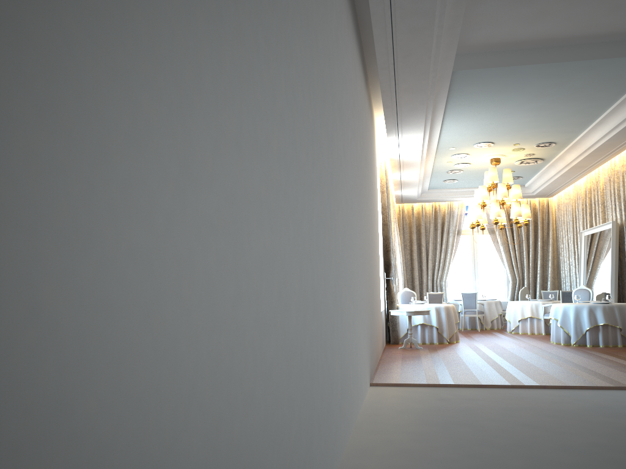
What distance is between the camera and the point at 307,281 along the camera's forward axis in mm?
2766

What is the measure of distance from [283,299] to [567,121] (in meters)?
9.82

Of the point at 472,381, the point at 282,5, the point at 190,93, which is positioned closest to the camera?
the point at 190,93

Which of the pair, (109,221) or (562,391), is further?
(562,391)

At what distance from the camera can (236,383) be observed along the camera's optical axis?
159 centimetres

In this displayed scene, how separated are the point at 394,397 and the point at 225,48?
5230 mm

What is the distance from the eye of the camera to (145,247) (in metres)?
1.06

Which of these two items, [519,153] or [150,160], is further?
[519,153]

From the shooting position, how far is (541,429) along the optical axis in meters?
4.60

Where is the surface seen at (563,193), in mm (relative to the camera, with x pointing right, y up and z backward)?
(7576, 1246, -16367)

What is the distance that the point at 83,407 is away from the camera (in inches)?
33.2

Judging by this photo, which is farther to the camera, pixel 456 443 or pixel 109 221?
pixel 456 443

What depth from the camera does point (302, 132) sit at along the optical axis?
109 inches

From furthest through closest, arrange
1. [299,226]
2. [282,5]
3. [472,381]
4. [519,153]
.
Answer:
[519,153]
[472,381]
[299,226]
[282,5]

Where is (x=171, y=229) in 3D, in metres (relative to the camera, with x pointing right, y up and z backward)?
(-0.31, 0.01, -1.18)

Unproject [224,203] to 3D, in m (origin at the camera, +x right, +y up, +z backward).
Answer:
(-0.25, 0.09, -1.54)

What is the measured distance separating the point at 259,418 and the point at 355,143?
4413 mm

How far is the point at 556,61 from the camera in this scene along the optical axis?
7.63 meters

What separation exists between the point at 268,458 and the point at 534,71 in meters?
7.60

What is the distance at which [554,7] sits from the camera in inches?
259

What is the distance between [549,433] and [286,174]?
11.6 ft

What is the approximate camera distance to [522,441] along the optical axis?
424 cm

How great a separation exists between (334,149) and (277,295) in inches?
83.0
